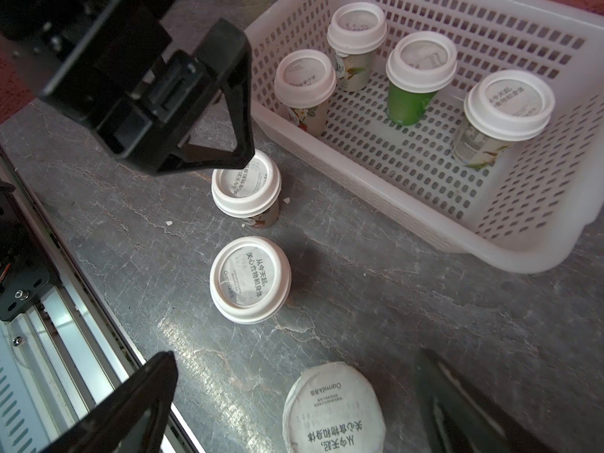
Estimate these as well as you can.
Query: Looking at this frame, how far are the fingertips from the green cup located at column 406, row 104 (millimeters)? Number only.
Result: 310
